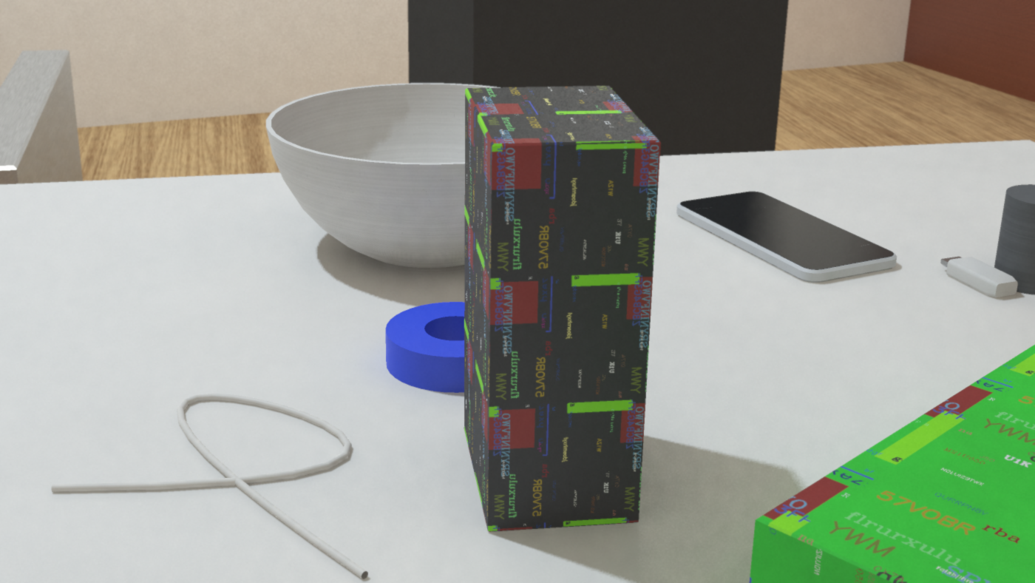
Query: Check whether the box near <557, 303> lies at a greater depth than the plug near <980, 276>. Reply YES or NO.
Result: NO
Query: Check whether the phone near <786, 237> lies at a greater depth than the spot at <984, 527>. Reply YES or NO.
Result: YES
Query: Check whether the spot at <624, 347> lies at a greater depth than the spot at <399, 26>. Reply YES or NO.
Result: NO
Query: Check whether the spot at <736, 7> lies at a greater depth than the spot at <394, 146>. Reply YES or NO.
Result: YES
Query: Check whether the spot at <653, 313> lies at a greater depth than the spot at <600, 251>. Reply YES or NO.
Result: YES
Query: What is the true 3D distance from the spot at <624, 347> to the box near <557, 303>? Use cm.
Result: 3.3
